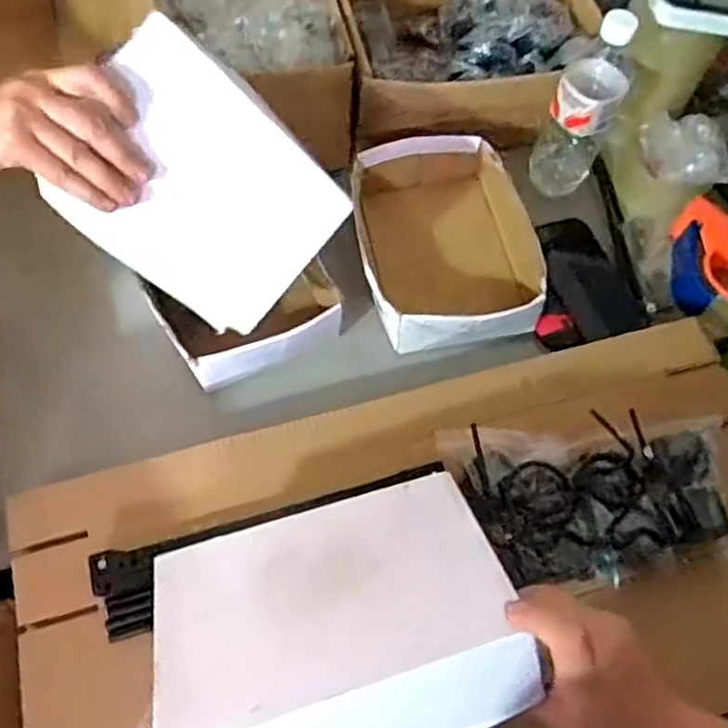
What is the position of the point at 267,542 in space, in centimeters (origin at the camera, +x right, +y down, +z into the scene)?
(-6.7, 12.3, 51.2)

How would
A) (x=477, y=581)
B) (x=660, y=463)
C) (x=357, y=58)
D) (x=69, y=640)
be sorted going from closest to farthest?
(x=477, y=581) < (x=69, y=640) < (x=660, y=463) < (x=357, y=58)

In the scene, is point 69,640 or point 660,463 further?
point 660,463

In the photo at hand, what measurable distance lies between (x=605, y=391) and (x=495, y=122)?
406mm

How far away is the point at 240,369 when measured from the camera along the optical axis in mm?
696

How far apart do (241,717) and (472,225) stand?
0.59 m

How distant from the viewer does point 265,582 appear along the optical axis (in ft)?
1.61

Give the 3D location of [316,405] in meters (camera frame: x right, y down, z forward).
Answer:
(-0.052, 0.044, 0.794)

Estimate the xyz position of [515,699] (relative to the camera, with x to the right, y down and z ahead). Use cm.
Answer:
(8.8, 19.5, 43.9)

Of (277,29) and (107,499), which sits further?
(277,29)

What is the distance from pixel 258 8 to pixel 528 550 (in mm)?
686

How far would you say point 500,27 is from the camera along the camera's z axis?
87.3 centimetres

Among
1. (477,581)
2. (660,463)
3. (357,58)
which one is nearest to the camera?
(477,581)

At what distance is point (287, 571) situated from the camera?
1.621 feet

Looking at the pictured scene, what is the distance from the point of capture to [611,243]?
2.736 ft

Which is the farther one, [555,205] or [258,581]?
[555,205]

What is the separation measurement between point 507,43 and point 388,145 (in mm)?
206

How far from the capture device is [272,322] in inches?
30.79

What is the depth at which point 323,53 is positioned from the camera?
0.84m

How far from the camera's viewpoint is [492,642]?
43.2cm

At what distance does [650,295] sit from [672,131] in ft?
0.70

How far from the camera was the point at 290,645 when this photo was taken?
45.8 cm

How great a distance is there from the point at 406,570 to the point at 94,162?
0.37m
